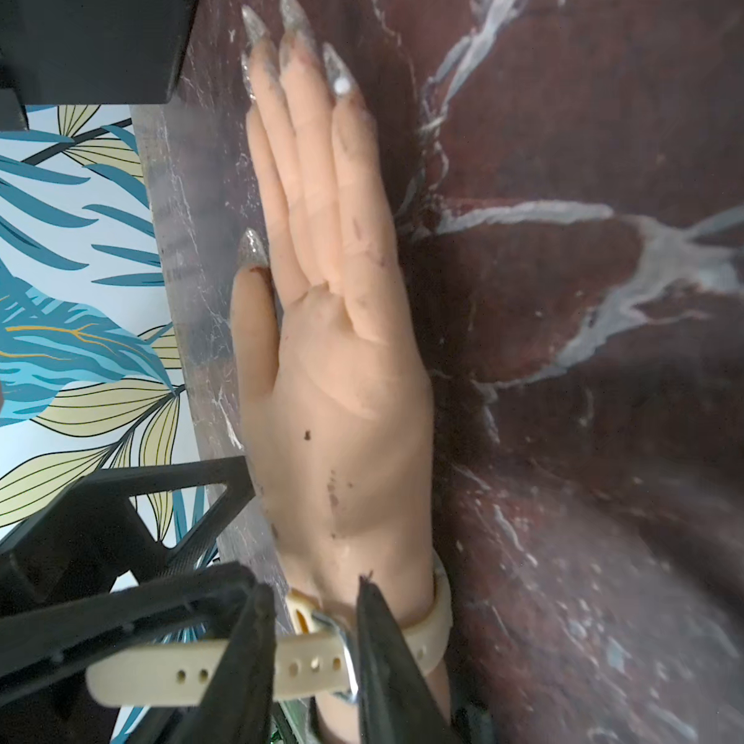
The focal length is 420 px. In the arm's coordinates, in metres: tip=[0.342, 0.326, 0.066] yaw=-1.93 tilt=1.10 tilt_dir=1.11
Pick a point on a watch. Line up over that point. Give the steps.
Watch: at (306, 667)
Going straight down, the gripper lands at: (486, 525)
Error right in the picture ≈ -0.007 m
Error up in the picture ≈ -0.029 m
Picture right, in the arm's axes = (cos(yaw), sin(yaw)) = (cos(-1.93), sin(-1.93)) = (-0.352, -0.936)
Picture up, in the arm's axes = (-sin(yaw), cos(yaw)) = (0.936, -0.352)
Move = error right × picture right + error up × picture up = -0.007 × (-0.352, -0.936) + (-0.029) × (0.936, -0.352) = (-0.025, 0.017) m
New position = tip + move = (0.342, 0.326) + (-0.025, 0.017) = (0.317, 0.343) m
Length of the move = √((-0.025)² + 0.017²) = 0.030 m
Lined up before the move (within 0.02 m)? 0.030 ≥ 0.02, so no
